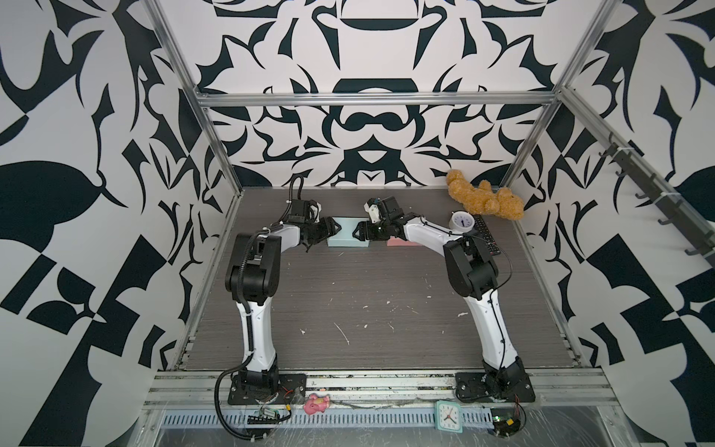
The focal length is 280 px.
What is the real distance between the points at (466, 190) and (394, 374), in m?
0.678
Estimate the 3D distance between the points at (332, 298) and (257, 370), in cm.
32.7
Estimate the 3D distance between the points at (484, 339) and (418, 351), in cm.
22.2
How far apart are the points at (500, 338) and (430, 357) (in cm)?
24.3
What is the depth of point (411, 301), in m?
0.914
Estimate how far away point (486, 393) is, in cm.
73.8
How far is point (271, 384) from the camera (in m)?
0.669
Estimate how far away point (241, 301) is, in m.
0.577
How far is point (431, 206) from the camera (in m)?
1.181
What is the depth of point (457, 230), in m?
1.078
